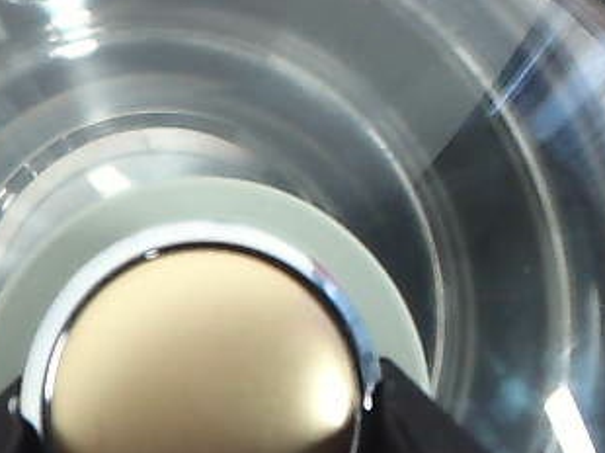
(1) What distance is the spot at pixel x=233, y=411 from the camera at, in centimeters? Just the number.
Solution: 10.9
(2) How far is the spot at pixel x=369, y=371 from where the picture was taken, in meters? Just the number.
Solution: 0.115
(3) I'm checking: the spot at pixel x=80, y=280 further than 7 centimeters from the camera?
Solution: yep
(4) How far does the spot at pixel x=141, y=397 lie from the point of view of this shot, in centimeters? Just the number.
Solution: 10.8
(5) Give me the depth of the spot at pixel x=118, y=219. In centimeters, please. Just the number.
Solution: 12.8
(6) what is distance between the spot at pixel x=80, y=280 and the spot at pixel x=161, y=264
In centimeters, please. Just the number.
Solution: 1.0
